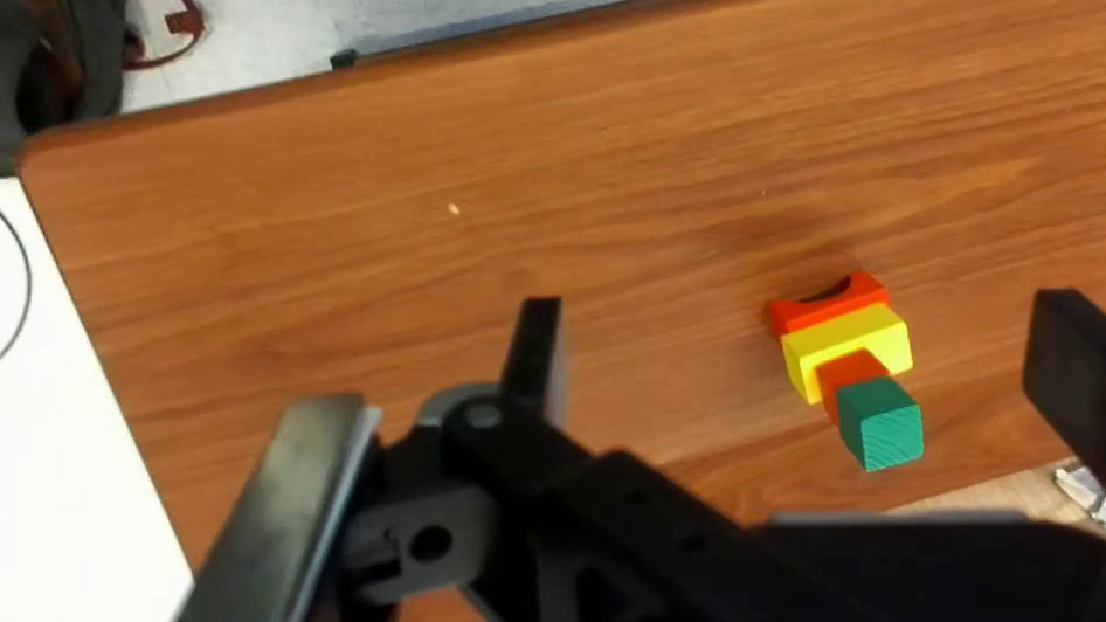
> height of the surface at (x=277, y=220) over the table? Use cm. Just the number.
0.0
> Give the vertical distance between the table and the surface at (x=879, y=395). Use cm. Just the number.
10.3
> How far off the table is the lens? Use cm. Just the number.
45.0
